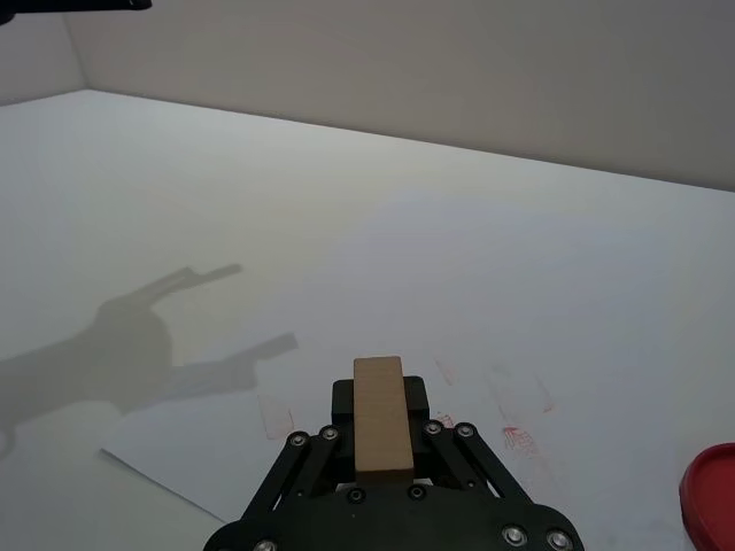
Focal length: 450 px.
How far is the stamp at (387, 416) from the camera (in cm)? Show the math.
Real size: about 1.7 cm
Edge pixels: (353, 418), (407, 416)
Size in pixels = sqrt((407 - 353)^2 + (418 - 416)^2) = 54 px
Depth = focal length * real size / size in pixels = 450 * 1.7 / 54 = 14.2 cm
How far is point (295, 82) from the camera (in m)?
0.548
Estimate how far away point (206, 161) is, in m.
0.451
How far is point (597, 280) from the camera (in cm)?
27.5
